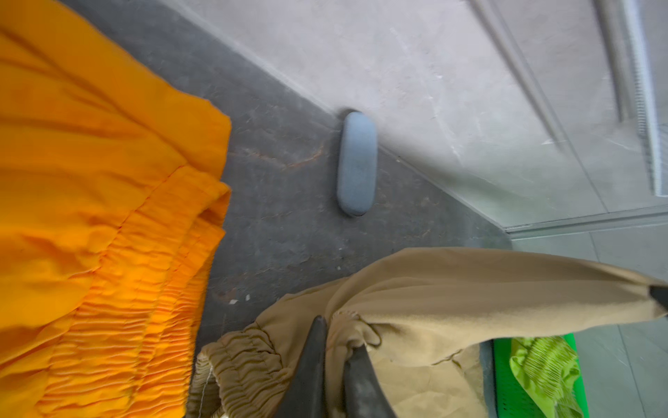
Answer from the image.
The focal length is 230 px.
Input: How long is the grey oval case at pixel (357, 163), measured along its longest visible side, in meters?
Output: Approximately 0.164 meters
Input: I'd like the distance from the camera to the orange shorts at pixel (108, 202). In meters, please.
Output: Approximately 0.160 meters
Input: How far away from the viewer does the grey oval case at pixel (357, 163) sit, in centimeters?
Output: Approximately 34.7 centimeters
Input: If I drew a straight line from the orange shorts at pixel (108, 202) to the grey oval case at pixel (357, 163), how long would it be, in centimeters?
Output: Approximately 27.1 centimeters
